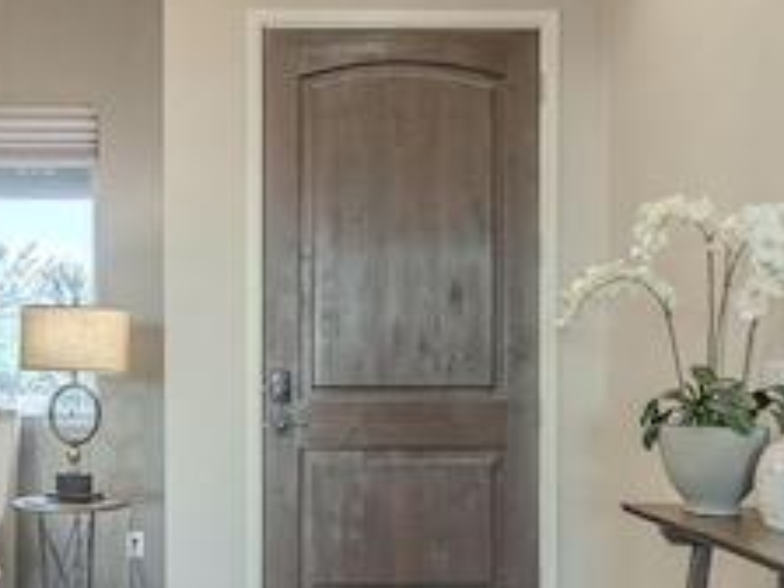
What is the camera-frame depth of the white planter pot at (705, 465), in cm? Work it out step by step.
Edges: (655, 445), (767, 445)
Actual size parallel to the image plane ≈ 25.9 cm
Size in pixels = 767 - 655 = 112 px
Focal length ≈ 1080 px
Depth = focal length · actual size / size in pixels = 1080 · 25.9 / 112 = 249.8 cm
